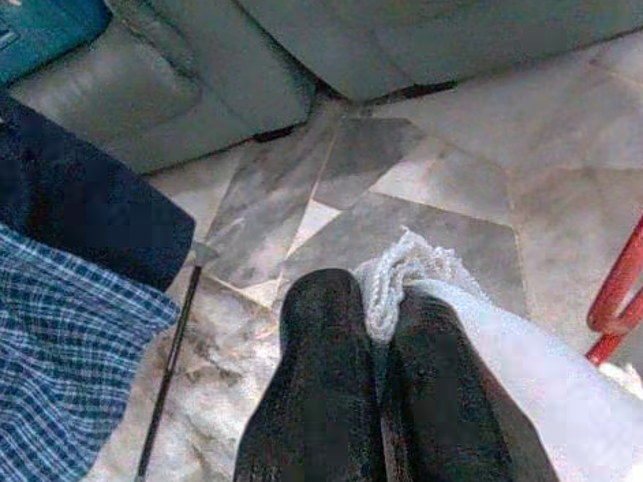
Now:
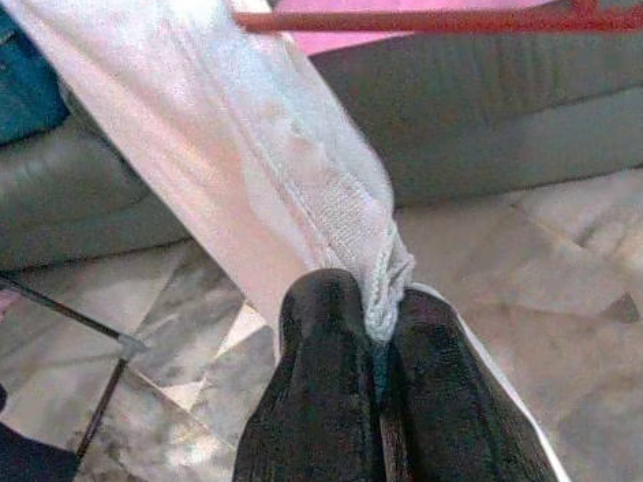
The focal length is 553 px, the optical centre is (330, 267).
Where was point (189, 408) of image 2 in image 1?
[269, 305]
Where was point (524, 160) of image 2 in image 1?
[608, 5]
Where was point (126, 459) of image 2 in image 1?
[216, 357]
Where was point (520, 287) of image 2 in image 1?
[607, 147]
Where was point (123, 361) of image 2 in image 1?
[198, 268]
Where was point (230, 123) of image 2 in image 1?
out of view
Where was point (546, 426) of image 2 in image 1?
out of view
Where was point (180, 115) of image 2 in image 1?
out of view
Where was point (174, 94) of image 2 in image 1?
out of view
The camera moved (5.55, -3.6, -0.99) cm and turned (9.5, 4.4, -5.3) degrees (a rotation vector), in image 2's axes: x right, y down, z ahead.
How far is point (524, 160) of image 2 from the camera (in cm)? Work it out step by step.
Same point in image 1: (608, 5)
Lens distortion: small
Without the rotation = (608, 5) rotated by (-9.5, -4.4, 5.3) degrees = (560, 139)
Disparity in x = 560 - 524 = 36 px
Pixels from centre = 560 - 330 = 230 px
Depth = (focal length * move right - pixels from centre * move ahead) / disparity = (553 * 5.55 - 230 * (-0.99)) / 36 = (3069.15 - (-227.7)) / 36 = 3296.85 / 36 = 91.6 cm
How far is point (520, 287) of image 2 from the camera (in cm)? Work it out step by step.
Same point in image 1: (607, 147)
Lens distortion: small
Without the rotation = (607, 147) rotated by (-9.5, -4.4, 5.3) degrees = (557, 266)
Disparity in x = 557 - 520 = 37 px
Pixels from centre = 557 - 330 = 227 px
Depth = (focal length * move right - pixels from centre * move ahead) / disparity = (553 * 5.55 - 227 * (-0.99)) / 37 = (3069.15 - (-224.73)) / 37 = 3293.88 / 37 = 89.0 cm
